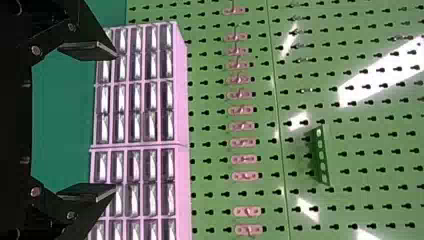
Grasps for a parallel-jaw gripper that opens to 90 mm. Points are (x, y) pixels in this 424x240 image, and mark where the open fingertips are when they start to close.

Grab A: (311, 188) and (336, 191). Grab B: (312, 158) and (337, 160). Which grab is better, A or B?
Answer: B

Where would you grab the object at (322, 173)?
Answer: [[311, 152], [338, 160]]

